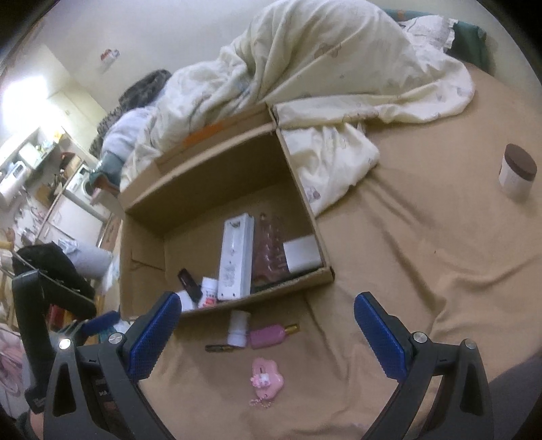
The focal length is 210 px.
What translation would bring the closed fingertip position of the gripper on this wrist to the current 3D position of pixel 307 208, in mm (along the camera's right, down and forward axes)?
(33, -61, 57)

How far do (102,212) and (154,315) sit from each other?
10.056 ft

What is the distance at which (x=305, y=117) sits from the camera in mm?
340

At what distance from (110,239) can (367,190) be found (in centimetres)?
246.7

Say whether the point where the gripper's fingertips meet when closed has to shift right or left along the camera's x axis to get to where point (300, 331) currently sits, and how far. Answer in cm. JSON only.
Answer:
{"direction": "right", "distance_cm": 3.5}

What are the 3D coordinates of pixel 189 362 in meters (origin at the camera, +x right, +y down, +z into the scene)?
(-0.120, 0.191, 0.253)

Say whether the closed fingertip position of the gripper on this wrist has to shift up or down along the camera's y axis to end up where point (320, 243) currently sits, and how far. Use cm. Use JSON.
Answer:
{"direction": "up", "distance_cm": 2.9}

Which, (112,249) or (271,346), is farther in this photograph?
(112,249)

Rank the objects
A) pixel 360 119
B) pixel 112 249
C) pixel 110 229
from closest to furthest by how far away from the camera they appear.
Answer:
pixel 360 119, pixel 112 249, pixel 110 229

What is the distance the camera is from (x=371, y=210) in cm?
25.8

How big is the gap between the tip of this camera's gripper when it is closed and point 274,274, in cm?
14.6

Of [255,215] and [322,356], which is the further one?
[255,215]

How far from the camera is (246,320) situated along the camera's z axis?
0.248 metres

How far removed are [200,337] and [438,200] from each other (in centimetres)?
39.1

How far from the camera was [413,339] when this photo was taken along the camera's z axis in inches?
2.38

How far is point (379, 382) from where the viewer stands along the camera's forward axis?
0.500 ft

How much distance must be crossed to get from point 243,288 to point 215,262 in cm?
8.1

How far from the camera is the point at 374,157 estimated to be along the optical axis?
26.8 centimetres

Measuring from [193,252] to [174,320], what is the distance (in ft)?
0.835

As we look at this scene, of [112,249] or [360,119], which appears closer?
[360,119]

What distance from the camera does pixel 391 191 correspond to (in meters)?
0.255

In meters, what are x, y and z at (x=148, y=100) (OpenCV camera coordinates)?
(-0.544, -0.605, 0.672)

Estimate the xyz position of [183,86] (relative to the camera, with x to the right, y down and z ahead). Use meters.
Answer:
(-0.254, -0.437, 0.460)

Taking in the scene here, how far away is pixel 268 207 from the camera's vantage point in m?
0.318

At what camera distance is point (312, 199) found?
0.295 meters

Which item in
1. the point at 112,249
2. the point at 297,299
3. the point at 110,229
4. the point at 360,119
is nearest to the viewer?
the point at 297,299

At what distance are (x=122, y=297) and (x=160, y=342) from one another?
0.756ft
